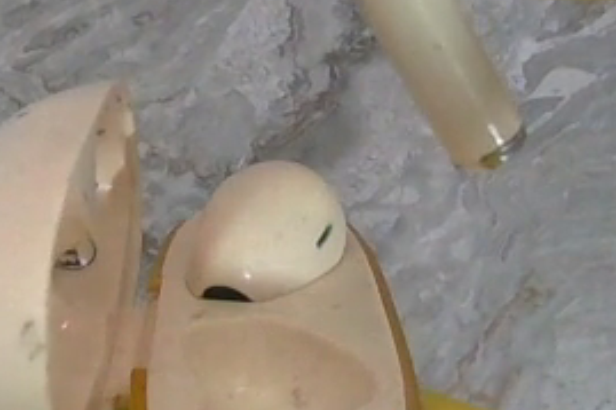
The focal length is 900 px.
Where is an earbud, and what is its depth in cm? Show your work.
Pixel: (273, 225)
Edges: (198, 232), (346, 232)
Size in the image = 346 − 198 = 148 px
True size ≈ 1.4 cm
Depth = focal length × true size ÷ size in the image = 900 × 1.4 ÷ 148 = 8.5 cm
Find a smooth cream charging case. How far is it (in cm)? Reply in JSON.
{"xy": [273, 406], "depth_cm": 6.8}
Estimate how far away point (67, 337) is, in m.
0.063
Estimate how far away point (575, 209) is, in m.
0.368
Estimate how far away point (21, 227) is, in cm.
6.1
